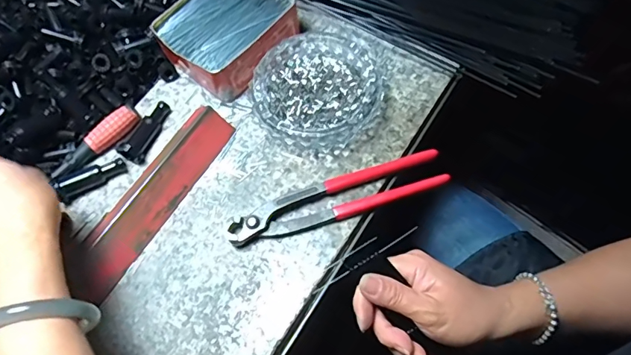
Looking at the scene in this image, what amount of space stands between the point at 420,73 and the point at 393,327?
0.256 meters

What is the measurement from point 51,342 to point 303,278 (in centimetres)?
18.8

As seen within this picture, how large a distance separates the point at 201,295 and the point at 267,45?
0.821 feet

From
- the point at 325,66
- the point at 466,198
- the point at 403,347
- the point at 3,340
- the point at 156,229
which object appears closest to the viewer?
the point at 3,340

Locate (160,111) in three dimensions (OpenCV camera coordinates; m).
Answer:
(-0.155, -0.066, 0.458)

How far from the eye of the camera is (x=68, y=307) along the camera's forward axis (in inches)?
11.11

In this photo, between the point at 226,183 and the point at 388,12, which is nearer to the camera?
the point at 226,183

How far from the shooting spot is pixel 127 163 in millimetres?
445

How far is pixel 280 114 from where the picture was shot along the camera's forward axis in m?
0.436

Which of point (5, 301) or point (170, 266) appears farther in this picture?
point (170, 266)

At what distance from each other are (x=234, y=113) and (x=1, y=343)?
0.274 metres

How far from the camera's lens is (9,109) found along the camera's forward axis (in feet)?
1.432

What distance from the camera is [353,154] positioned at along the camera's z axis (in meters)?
0.432

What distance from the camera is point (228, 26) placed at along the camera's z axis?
464 millimetres

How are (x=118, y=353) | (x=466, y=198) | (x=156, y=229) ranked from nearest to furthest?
(x=118, y=353)
(x=156, y=229)
(x=466, y=198)

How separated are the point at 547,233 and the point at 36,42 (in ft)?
3.968

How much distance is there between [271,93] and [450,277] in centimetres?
23.8

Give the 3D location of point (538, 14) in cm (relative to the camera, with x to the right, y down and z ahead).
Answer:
(22.3, -16.3, 45.6)

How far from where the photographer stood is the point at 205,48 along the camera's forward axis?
0.451 meters

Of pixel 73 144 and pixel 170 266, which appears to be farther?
pixel 73 144

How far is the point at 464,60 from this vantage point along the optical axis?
461 millimetres

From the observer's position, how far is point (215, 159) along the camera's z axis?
0.442 m

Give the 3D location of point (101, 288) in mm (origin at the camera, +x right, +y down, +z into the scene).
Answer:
(-184, 96, 393)
